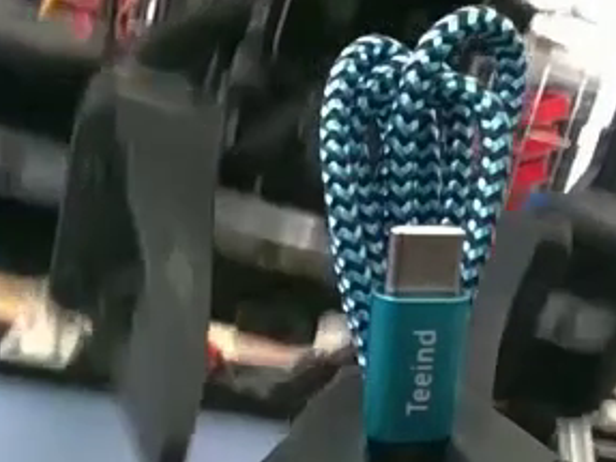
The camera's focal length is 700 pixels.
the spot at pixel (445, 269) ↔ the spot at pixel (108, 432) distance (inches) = 20.8
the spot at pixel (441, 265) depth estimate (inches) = 3.1
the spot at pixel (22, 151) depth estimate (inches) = 6.3
